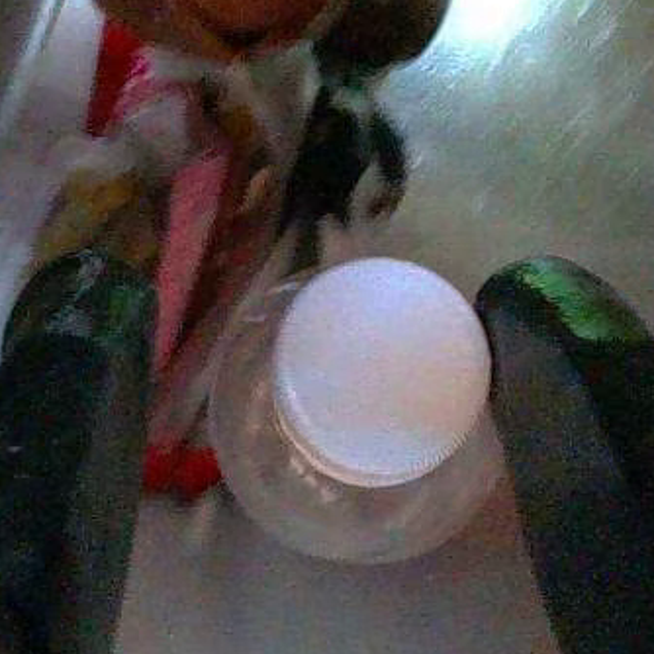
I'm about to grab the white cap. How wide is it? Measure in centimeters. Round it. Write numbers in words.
three centimetres
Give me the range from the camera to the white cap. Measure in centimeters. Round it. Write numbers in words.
ten centimetres
